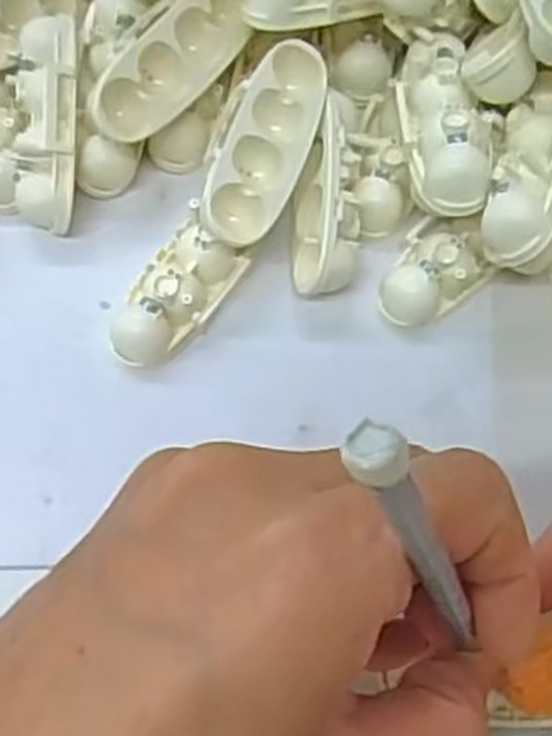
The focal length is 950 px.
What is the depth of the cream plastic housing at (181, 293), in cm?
27.5
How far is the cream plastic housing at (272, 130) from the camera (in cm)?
27.5
